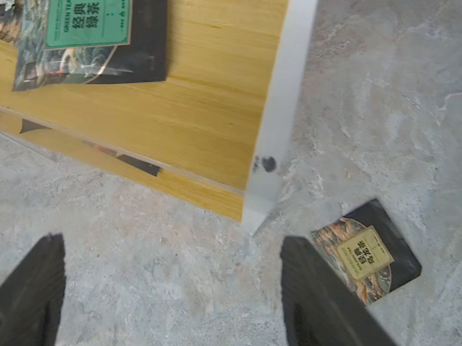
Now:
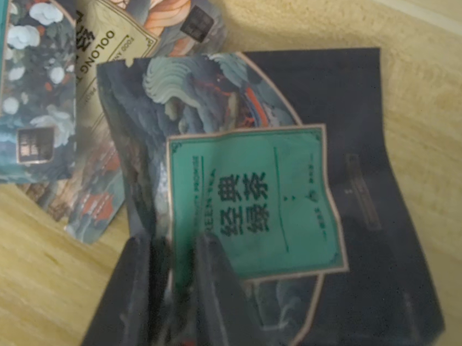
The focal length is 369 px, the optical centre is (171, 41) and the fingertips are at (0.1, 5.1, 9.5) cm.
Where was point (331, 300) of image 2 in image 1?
[118, 55]
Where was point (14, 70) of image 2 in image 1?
out of view
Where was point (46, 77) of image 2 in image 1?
out of view
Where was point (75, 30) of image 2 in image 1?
out of view
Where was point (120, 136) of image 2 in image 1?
out of view
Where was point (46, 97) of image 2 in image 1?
out of view
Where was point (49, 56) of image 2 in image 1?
out of view
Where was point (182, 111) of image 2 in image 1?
out of view
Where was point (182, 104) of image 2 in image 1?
out of view
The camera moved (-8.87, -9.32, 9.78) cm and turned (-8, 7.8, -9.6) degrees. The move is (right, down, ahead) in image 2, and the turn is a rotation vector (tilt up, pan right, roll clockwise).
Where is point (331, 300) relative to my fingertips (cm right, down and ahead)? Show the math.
Match in image 1: (118, 55)
Lens distortion: small
With the camera's turn undone = (118, 55) rotated by (8, -7.8, 9.6) degrees = (68, -11)
Parallax in y = -11 - 300 = -311 px
Pixels from centre = -11 - 41 = -52 px
Depth = (focal length * move down - pixels from centre * move ahead) / parallax = (369 * (-9.32) - (-52) * 9.78) / (-311) = (-3439.08 - (-508.56)) / (-311) = -2930.52 / (-311) = 9.4 cm
Right of the camera: about 4.1 cm
Down from the camera: about 6.2 cm
Offset = (right, down, depth) - fingertips = (4.1, 6.2, 9.4) - (0.1, 5.1, 9.5) = (4.0, 1.1, -0.1) cm
Between the fingers? maybe
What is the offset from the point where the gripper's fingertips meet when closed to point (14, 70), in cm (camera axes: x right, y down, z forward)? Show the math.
Match in image 1: out of view, so can't triangulate
Depth by eye: about 11.0 cm
Right of the camera = (x - centre x) * depth / focal length = (14 - 171) * 11.0 / 369 = -4.7 cm
Down from the camera = (y - centre y) * depth / focal length = (70 - 41) * 11.0 / 369 = 0.9 cm
Offset = (right, down, depth) - fingertips = (-4.7, 0.9, 11.0) - (0.1, 5.1, 9.5) = (-4.8, -4.2, 1.5) cm
Between the fingers? no
